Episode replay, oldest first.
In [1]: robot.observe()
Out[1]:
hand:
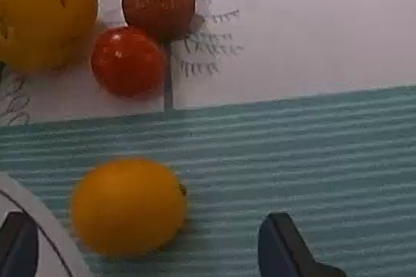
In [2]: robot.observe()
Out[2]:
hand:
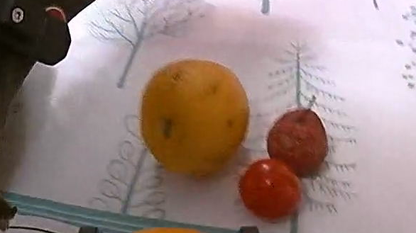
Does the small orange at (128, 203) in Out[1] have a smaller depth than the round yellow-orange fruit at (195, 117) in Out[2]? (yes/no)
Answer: yes
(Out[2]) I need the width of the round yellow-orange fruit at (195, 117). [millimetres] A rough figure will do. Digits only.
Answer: 51
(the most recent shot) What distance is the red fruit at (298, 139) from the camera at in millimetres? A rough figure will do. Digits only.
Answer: 193
